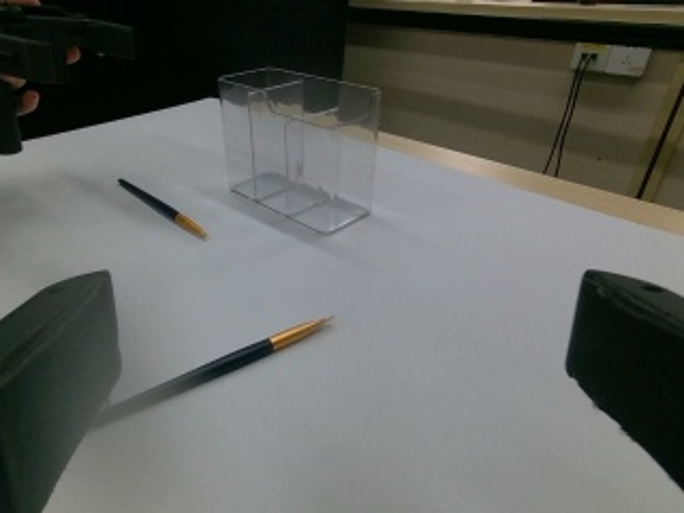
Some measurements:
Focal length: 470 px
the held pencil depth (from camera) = No held pencil in view.
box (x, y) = (300, 150)
